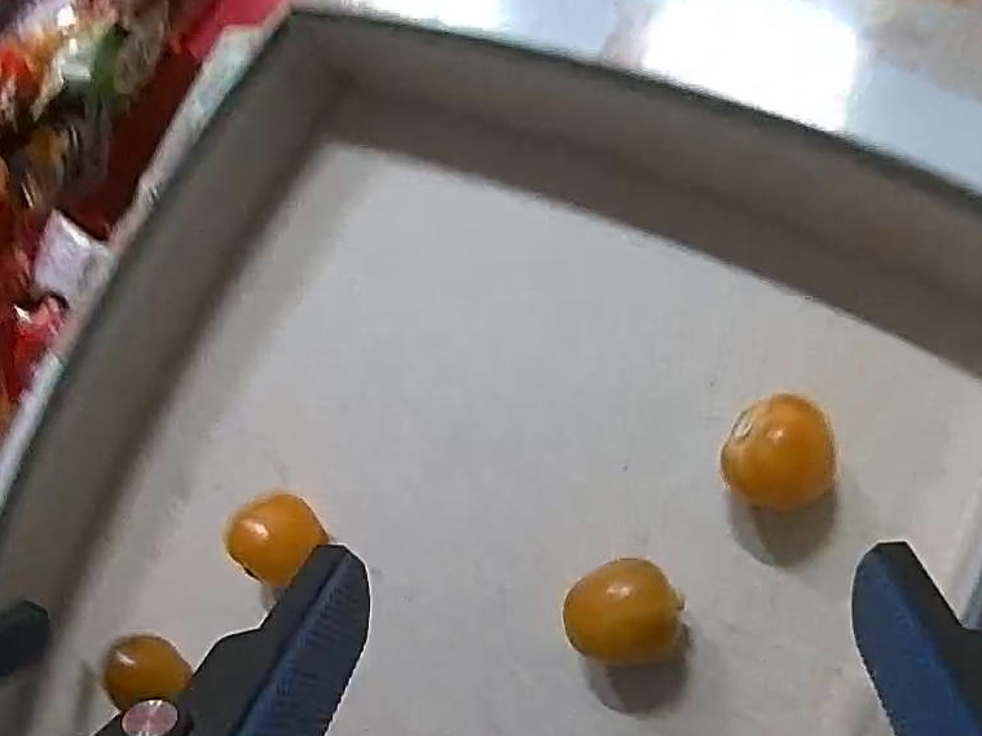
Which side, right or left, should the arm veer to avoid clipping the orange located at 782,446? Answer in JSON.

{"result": "left"}

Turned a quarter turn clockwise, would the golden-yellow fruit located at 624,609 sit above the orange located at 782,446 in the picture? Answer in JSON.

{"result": "yes"}

